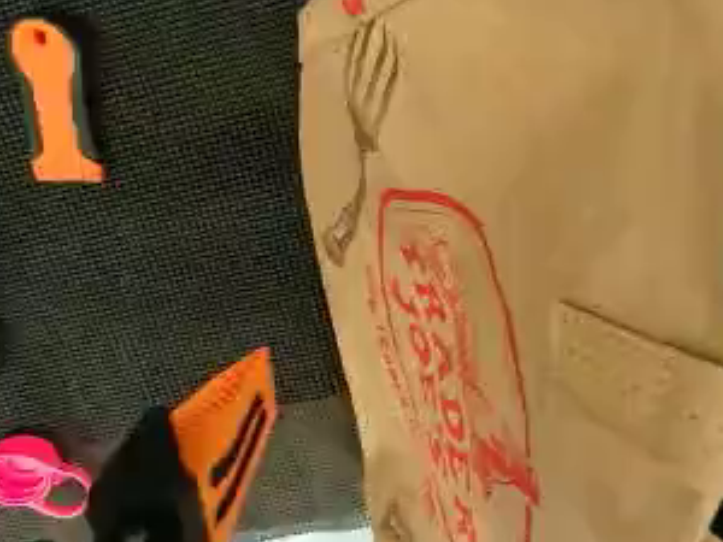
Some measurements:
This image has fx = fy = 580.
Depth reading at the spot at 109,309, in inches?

17.5

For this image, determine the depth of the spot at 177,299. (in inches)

17.2

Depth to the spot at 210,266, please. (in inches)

16.8

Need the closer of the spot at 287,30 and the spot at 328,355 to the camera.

spot at 287,30

